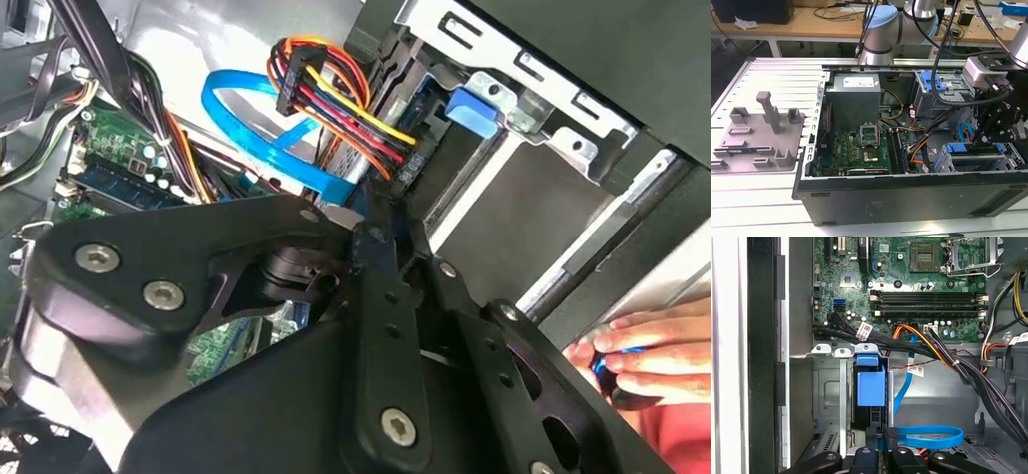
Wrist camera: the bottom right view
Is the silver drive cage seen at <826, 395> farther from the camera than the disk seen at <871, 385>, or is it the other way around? silver drive cage
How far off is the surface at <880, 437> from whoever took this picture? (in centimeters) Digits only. 16.5
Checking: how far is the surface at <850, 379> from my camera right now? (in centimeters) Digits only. 16.7
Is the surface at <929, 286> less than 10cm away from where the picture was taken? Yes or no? No.
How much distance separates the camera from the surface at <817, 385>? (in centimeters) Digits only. 31.4
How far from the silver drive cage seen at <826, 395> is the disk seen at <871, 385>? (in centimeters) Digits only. 17.0
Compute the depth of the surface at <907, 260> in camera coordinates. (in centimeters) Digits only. 30.1
